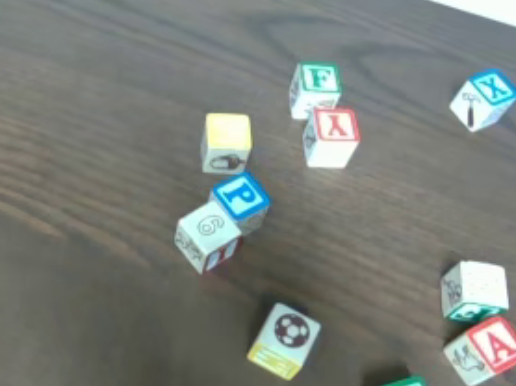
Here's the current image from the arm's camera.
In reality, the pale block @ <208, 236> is 4 centimeters wide.
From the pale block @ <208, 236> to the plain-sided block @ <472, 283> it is 17 centimeters.
